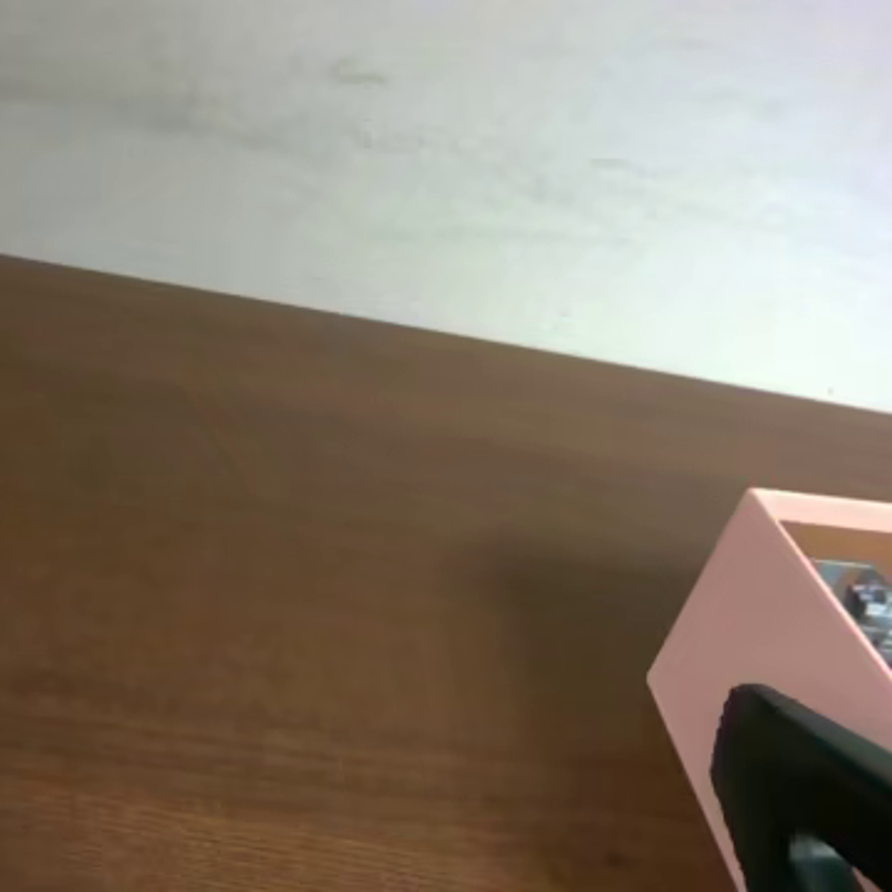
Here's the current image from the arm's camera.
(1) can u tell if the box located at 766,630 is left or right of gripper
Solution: right
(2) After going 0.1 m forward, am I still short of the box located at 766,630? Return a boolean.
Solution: true
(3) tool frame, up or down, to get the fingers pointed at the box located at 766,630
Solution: down
